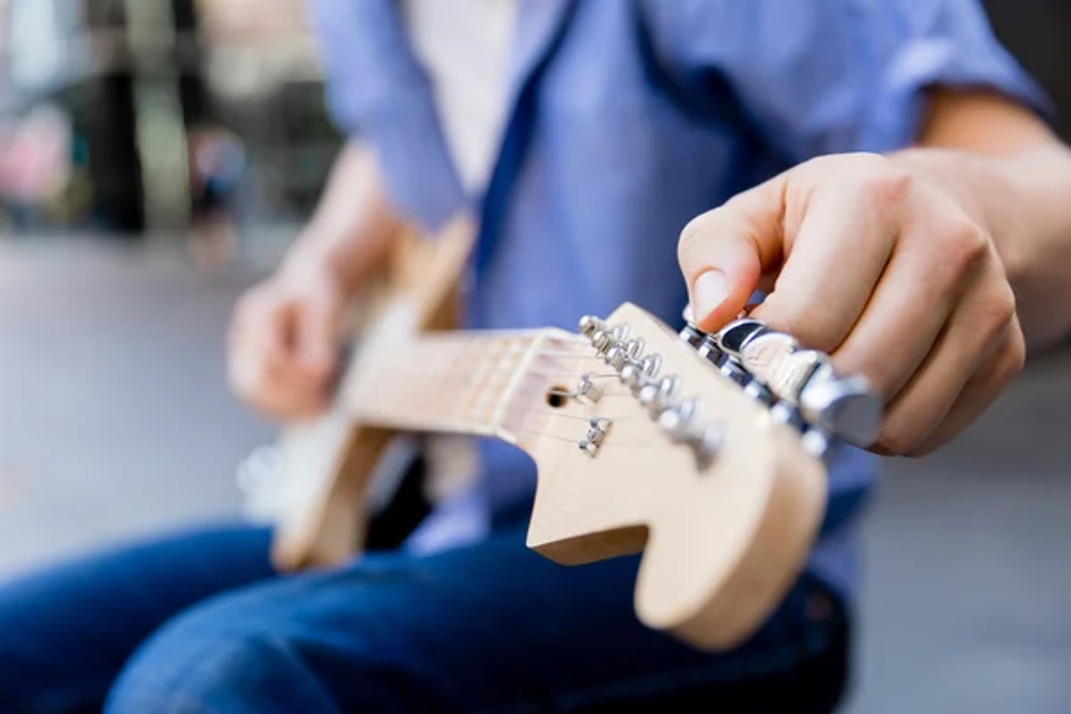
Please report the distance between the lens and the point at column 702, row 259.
Approx. 27.8 inches
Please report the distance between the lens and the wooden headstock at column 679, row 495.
Approx. 24.9 inches
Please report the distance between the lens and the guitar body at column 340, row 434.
Approx. 57.6 inches
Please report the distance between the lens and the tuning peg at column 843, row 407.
Approx. 22.9 inches
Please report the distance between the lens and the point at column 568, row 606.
Approx. 40.7 inches
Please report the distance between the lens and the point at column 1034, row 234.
Approx. 31.2 inches
